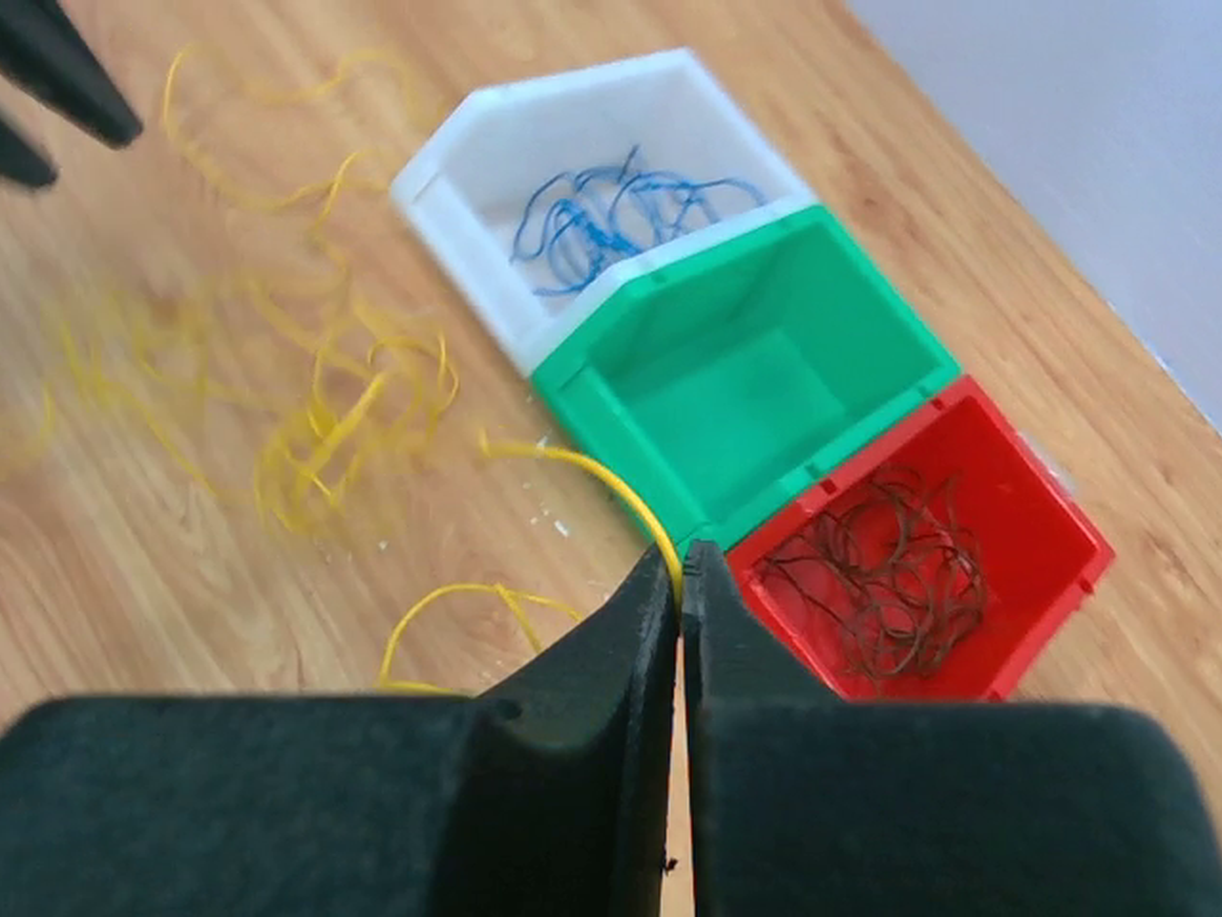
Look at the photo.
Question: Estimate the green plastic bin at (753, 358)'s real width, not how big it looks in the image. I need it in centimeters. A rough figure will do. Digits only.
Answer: 12

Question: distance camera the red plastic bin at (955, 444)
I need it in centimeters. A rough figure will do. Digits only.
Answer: 44

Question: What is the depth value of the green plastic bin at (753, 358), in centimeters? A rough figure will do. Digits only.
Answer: 48

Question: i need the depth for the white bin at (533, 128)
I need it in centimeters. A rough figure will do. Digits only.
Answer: 42

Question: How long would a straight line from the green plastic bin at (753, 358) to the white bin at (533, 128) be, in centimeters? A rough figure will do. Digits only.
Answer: 17

